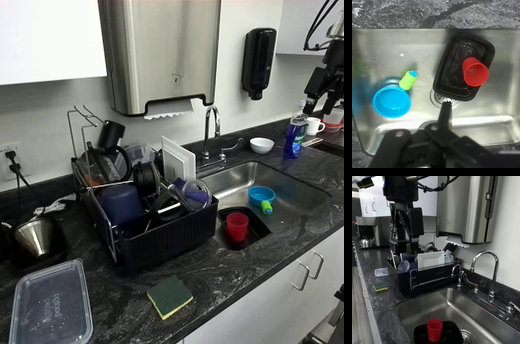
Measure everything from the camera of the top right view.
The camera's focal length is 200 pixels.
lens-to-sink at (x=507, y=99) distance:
72.2 cm
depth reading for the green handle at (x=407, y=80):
65.2 cm
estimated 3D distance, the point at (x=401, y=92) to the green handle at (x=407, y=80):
5.9 cm
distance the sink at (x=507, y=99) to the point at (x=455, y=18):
41.1 cm
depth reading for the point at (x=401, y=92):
68.8 cm
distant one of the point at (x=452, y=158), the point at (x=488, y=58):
The point at (x=488, y=58)
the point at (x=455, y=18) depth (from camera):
45.5 cm
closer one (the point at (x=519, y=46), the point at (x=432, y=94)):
The point at (x=519, y=46)
